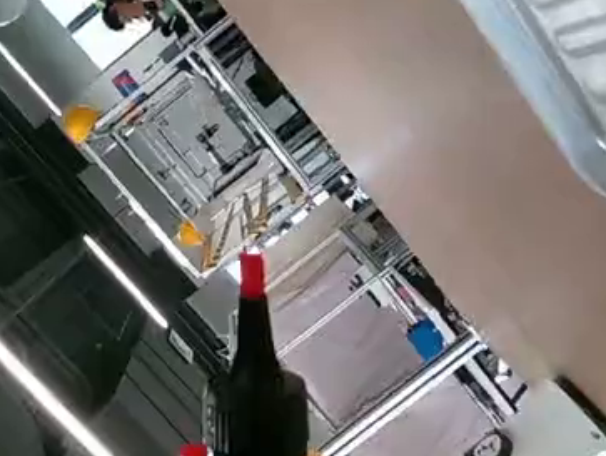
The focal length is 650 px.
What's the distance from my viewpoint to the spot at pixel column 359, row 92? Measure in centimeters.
~66.9 centimeters.
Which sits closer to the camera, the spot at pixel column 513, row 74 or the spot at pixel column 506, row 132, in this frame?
The spot at pixel column 513, row 74.
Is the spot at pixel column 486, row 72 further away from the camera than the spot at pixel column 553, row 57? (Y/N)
Y.
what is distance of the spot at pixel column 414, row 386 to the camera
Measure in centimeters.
~139.3 centimeters.
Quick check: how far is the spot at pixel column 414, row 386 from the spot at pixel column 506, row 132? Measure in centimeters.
~110.5 centimeters.
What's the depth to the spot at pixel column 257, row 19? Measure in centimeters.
~96.0 centimeters.
